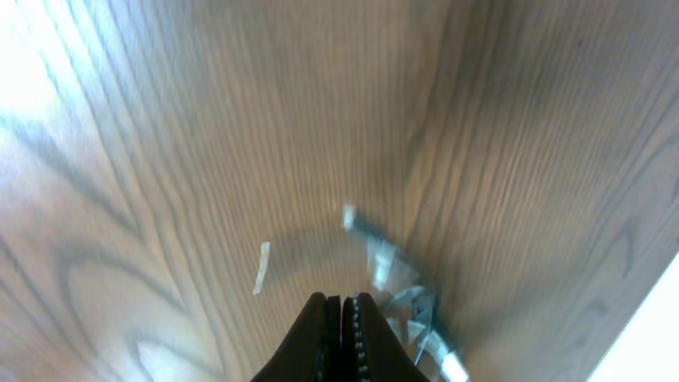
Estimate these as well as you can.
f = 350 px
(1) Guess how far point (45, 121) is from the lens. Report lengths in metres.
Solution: 0.171 metres
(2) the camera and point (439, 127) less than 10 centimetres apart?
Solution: No
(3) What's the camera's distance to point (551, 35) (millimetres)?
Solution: 208 millimetres
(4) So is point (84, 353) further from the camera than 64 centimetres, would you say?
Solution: No
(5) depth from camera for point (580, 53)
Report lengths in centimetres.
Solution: 22.0 centimetres
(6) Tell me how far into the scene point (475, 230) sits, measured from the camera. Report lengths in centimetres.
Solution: 29.5 centimetres
